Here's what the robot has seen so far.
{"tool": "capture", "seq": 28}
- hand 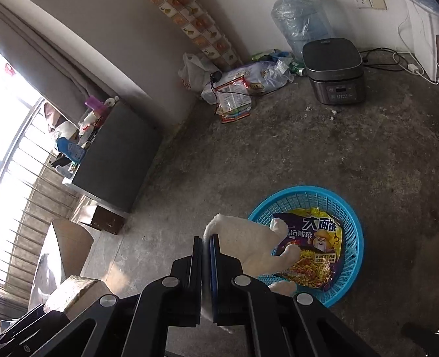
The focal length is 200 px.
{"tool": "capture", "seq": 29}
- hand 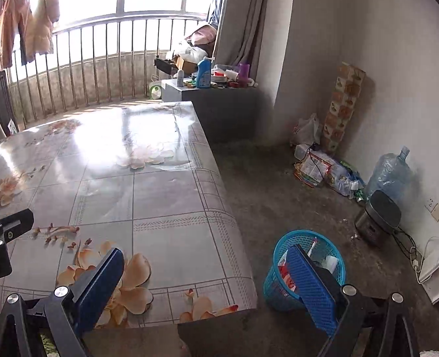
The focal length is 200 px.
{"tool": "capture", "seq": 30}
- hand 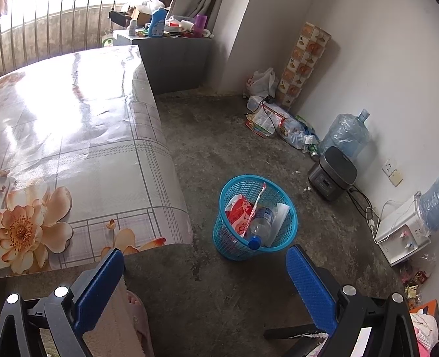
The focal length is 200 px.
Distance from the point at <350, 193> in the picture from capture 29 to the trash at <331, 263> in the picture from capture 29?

Measured in 3D, the distance from the trash at <331, 263> in the picture from capture 29 to the point at <350, 193> in the picture from capture 29 is 80.6 centimetres.

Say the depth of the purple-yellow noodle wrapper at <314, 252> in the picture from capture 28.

The distance between the lens and the purple-yellow noodle wrapper at <314, 252> in the picture from capture 28 is 43.1 centimetres.

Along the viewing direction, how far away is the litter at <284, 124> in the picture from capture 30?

The distance between the lens and the litter at <284, 124> in the picture from capture 30 is 127.3 centimetres.

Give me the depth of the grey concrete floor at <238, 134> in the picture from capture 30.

The range from the camera to the grey concrete floor at <238, 134> in the picture from capture 30 is 116.9 centimetres.

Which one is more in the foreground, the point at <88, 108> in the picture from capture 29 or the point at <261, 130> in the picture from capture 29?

Between the point at <88, 108> in the picture from capture 29 and the point at <261, 130> in the picture from capture 29, the one more in the foreground is the point at <261, 130> in the picture from capture 29.

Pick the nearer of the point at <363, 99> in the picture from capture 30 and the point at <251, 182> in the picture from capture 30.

For the point at <363, 99> in the picture from capture 30 versus the point at <251, 182> in the picture from capture 30, closer to the camera is the point at <251, 182> in the picture from capture 30.

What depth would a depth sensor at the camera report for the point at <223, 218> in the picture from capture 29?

The z-distance from the camera to the point at <223, 218> in the picture from capture 29 is 27.8 centimetres.

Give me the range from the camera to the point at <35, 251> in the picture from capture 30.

The distance from the camera to the point at <35, 251> in the picture from capture 30 comes out to 11.5 centimetres.

